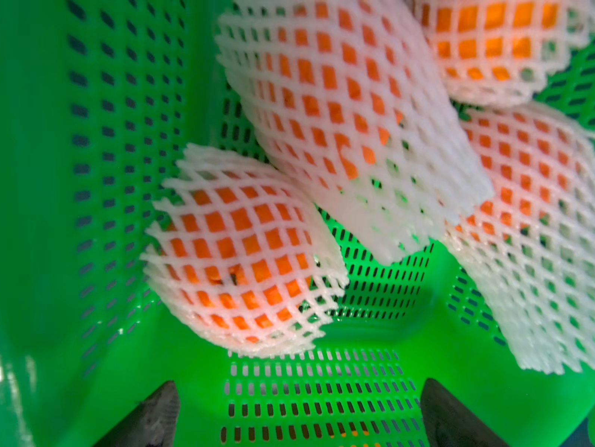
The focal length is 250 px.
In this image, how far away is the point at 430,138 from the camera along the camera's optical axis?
98 mm

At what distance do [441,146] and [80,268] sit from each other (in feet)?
0.439

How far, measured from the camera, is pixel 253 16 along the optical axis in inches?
3.90

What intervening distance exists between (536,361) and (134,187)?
0.685 feet

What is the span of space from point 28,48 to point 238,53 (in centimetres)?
6.9

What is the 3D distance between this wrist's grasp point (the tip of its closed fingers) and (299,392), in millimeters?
84

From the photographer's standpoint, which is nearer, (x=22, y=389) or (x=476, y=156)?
(x=22, y=389)

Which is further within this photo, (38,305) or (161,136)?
(161,136)

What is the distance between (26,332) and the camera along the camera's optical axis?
0.215ft

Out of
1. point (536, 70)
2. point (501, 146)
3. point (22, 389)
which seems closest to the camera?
point (22, 389)

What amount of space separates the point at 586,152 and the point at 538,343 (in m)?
0.088

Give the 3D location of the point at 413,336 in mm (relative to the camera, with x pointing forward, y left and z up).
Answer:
(201, -96, -88)

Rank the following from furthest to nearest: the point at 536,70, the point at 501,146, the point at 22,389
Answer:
the point at 501,146, the point at 536,70, the point at 22,389

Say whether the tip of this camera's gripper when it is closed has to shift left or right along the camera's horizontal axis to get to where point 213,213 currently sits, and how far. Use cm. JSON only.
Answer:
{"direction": "left", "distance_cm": 3.5}

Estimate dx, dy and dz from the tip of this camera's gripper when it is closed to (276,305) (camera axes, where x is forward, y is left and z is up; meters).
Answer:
(0.009, 0.010, 0.024)

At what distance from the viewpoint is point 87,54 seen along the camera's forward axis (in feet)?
0.234

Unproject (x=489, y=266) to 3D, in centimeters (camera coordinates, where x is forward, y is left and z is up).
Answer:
(13.2, -10.3, -2.2)

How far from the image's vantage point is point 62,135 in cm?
6.7

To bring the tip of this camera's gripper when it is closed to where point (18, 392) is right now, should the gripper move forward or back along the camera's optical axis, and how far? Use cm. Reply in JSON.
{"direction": "back", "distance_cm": 2.6}

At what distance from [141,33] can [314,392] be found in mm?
192

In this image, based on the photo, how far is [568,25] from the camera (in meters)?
0.089

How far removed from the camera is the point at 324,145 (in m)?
0.101

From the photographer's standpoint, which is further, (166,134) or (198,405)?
(198,405)

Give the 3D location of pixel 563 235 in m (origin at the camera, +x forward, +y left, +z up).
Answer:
(0.112, -0.121, -0.005)

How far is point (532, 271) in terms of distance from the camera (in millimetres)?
121

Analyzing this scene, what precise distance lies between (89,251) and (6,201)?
0.028m

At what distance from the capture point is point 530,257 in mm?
119
